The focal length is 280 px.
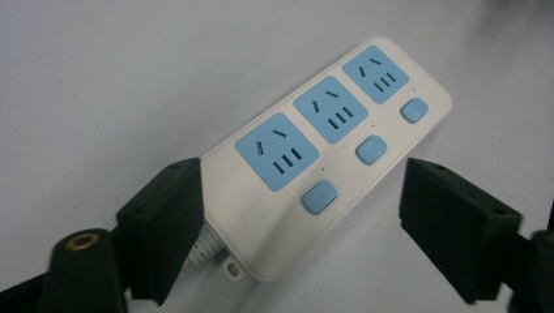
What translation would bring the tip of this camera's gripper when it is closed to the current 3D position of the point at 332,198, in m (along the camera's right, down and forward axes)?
(0.019, 0.015, 0.035)

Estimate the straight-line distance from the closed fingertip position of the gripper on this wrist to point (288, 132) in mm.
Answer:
49

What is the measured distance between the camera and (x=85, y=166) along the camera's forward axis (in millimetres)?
167

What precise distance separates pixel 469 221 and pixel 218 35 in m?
0.198

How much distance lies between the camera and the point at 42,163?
0.537 feet

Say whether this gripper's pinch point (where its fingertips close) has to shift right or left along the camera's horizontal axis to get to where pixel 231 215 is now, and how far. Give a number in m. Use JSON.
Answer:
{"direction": "left", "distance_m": 0.032}

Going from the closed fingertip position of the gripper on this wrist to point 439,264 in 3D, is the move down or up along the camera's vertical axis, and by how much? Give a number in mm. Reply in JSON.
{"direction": "down", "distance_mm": 24}

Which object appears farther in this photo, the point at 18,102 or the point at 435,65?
the point at 435,65

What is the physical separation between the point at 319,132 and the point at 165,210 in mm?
105

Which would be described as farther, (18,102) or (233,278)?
(18,102)

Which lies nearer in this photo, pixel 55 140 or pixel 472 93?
pixel 55 140

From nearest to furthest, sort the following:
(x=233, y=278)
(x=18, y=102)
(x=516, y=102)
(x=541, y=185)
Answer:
(x=233, y=278), (x=18, y=102), (x=541, y=185), (x=516, y=102)

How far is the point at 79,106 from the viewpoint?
178 millimetres

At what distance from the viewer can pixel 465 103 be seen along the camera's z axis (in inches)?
8.63

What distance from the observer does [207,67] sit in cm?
20.0

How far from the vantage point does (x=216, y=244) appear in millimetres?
142

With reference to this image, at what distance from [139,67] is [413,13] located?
228mm

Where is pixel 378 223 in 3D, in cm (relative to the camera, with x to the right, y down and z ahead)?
(6.4, 4.2, 17.8)

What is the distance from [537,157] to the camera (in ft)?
0.694

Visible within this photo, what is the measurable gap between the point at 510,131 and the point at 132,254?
0.264 metres

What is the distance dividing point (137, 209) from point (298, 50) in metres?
0.181

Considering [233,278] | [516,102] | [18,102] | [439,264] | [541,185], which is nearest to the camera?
[439,264]

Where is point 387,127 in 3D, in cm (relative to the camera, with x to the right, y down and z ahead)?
(6.5, -1.8, 16.7)

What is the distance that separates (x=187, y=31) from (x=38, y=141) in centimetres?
11.9

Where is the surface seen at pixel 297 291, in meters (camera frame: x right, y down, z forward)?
(0.011, 0.076, 0.159)

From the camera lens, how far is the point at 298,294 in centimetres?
15.9

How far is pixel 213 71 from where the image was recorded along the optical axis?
0.654 feet
